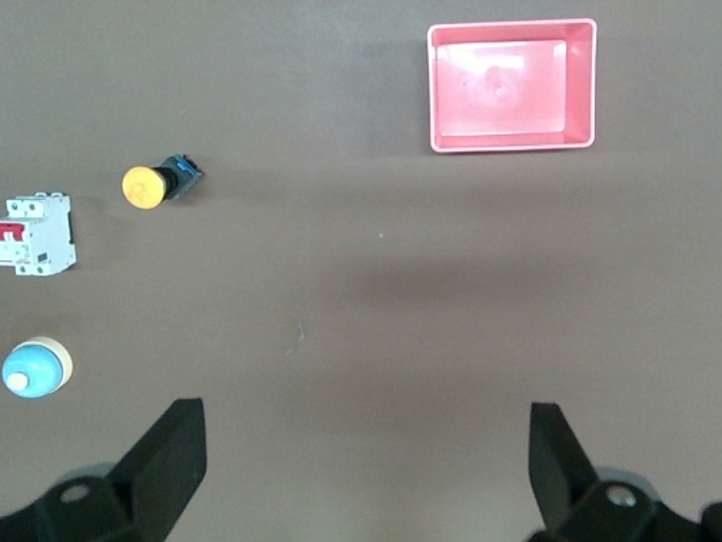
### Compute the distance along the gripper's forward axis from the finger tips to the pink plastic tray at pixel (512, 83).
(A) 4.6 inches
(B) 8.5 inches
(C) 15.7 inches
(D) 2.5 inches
(C) 15.7 inches

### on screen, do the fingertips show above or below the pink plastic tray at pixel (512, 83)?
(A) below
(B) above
(A) below

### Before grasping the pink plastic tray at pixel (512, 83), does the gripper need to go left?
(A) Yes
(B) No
(B) No

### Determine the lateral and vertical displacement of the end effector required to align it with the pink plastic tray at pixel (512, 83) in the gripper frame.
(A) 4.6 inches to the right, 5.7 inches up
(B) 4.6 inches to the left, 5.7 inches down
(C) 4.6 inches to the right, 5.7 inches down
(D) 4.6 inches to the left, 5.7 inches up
(A) 4.6 inches to the right, 5.7 inches up

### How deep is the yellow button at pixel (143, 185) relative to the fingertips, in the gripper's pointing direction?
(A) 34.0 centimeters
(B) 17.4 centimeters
(A) 34.0 centimeters

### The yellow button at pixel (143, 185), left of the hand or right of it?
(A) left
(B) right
(A) left

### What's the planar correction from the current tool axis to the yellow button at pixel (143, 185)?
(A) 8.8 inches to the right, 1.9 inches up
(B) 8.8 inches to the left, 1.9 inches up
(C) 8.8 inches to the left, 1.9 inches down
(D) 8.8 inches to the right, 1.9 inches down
(B) 8.8 inches to the left, 1.9 inches up

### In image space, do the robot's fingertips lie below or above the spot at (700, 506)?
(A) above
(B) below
(A) above

